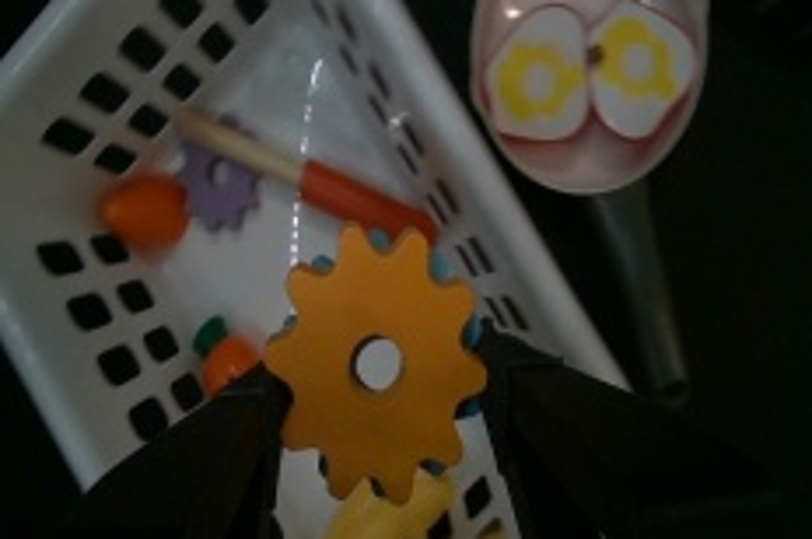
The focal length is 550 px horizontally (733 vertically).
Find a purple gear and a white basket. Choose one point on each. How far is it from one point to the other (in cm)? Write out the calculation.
Purple gear: at (218, 190), depth ≈ 33.5 cm
White basket: at (295, 5), depth ≈ 31.3 cm
Gap across the image ≈ 9.2 cm
Depth gap = 33.5 - 31.3 = 2.2 cm
Straight-line distance = sqrt(gap across the image^2 + depth gap^2) = sqrt(9.2^2 + 2.2^2) = 9.5 cm
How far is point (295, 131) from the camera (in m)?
0.33
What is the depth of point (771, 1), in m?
0.28
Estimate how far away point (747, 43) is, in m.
0.29
